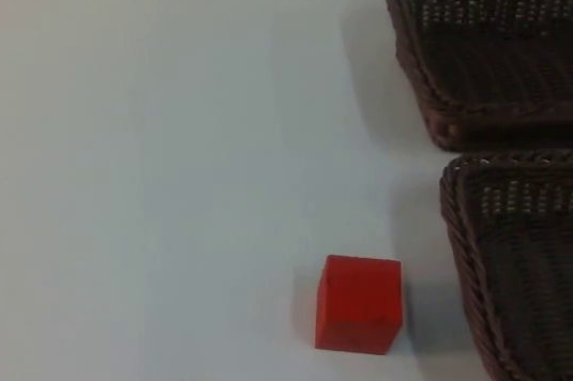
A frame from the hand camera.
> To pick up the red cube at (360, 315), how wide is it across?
I'd say 5.5 cm.
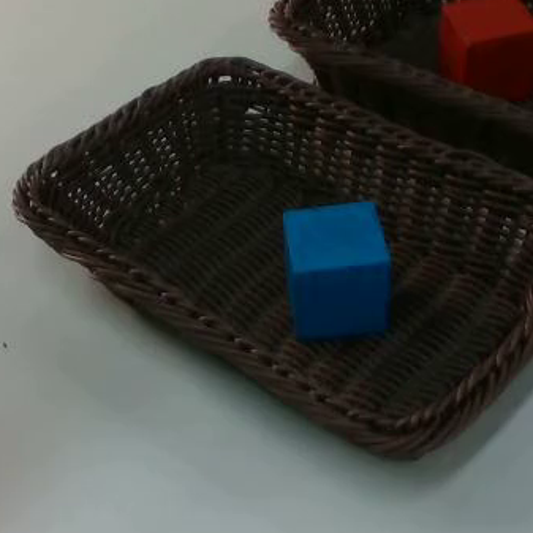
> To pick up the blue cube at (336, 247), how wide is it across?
I'd say 5.0 cm.
